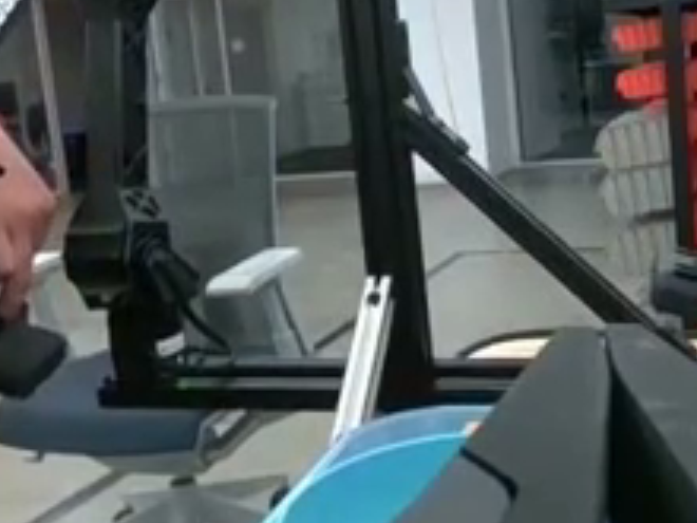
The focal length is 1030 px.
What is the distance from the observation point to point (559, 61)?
524.8 centimetres

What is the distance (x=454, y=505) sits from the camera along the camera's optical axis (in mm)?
67

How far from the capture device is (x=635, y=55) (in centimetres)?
267.4

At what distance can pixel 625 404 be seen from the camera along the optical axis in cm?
8.4

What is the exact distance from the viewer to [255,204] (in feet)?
7.950

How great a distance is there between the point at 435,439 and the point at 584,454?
1.418ft

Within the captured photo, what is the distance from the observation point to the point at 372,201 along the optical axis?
0.764m

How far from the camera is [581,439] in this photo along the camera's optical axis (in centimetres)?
7.6

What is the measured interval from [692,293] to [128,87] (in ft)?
1.644

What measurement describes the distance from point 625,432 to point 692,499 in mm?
16

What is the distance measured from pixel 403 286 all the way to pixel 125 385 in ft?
0.893

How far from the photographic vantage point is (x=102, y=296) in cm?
87.6

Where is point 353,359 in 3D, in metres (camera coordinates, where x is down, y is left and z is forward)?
(0.069, -0.007, 0.747)

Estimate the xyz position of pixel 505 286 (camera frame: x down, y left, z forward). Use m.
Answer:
(0.101, -0.645, 4.121)

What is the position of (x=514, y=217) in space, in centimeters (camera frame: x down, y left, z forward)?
(-3.2, -12.1, 72.9)

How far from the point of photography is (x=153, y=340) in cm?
89.0
